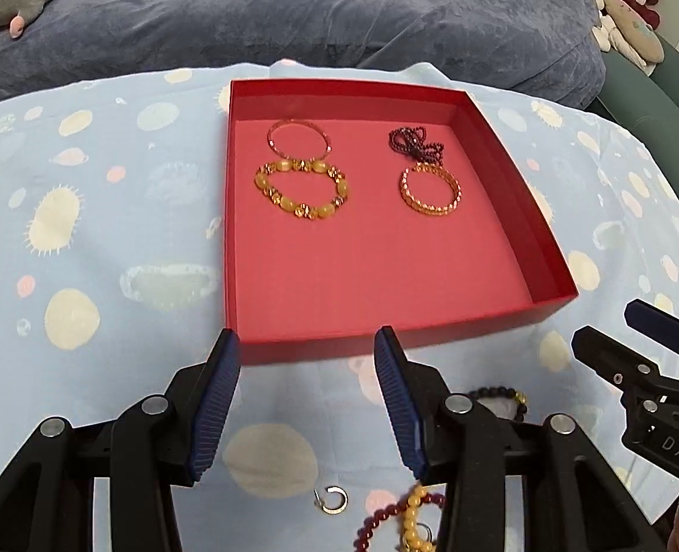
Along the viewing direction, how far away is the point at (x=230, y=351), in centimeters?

11.1 centimeters, roughly.

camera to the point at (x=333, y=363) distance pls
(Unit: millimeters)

Roughly 227 millimeters.

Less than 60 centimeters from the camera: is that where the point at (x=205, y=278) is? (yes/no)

Yes

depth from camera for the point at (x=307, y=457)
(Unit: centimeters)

The depth is 19.6 centimeters.

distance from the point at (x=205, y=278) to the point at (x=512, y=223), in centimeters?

About 25.7 centimeters, straight-line.

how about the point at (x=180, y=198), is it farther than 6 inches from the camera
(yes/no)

Yes

